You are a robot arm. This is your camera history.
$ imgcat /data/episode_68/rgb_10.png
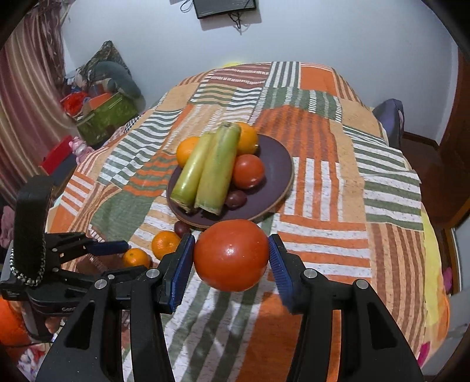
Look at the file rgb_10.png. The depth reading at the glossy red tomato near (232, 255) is 10 centimeters.
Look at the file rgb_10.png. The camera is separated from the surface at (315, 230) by 19 centimeters.
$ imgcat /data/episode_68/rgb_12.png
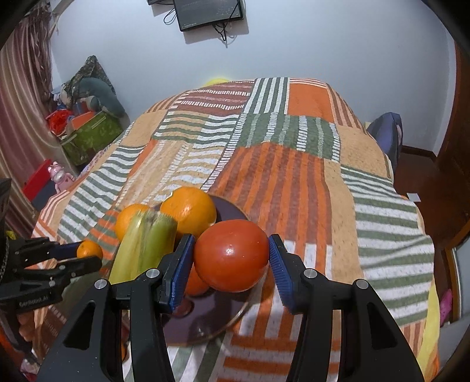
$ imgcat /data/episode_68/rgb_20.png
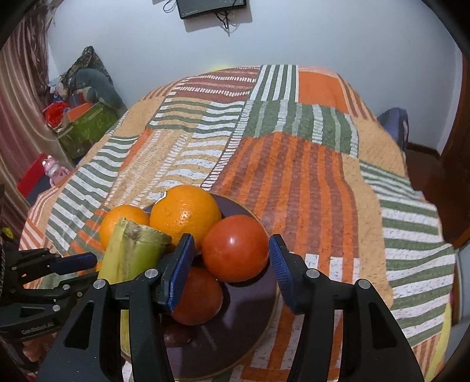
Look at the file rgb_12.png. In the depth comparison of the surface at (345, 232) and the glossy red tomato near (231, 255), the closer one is the glossy red tomato near (231, 255).
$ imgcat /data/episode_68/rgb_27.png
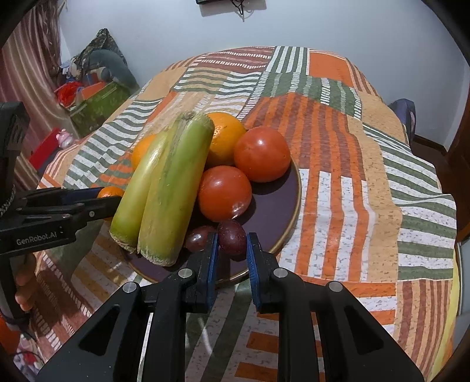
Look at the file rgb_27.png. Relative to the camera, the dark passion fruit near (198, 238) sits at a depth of 13 centimeters.
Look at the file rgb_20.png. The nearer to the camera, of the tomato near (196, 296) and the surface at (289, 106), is the tomato near (196, 296).
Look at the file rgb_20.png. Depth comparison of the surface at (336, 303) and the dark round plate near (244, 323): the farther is the dark round plate near (244, 323).
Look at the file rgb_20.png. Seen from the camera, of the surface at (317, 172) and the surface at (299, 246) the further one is the surface at (317, 172).
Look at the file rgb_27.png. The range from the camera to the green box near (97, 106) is 99 centimeters.
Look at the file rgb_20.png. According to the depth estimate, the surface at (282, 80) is 37 centimeters from the camera.
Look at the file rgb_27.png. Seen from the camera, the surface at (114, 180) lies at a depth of 24 centimeters.
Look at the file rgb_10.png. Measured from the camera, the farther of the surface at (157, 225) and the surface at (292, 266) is the surface at (157, 225).
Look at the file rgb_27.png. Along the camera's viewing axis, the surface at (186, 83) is 36 centimeters out.
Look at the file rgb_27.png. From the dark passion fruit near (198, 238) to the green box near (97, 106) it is 149 centimeters.
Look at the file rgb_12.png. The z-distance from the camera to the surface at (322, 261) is 16 centimeters.
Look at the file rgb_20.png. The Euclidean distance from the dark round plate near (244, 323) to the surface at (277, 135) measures 23 centimeters.
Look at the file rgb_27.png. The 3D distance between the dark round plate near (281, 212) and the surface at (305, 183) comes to 5 centimeters.
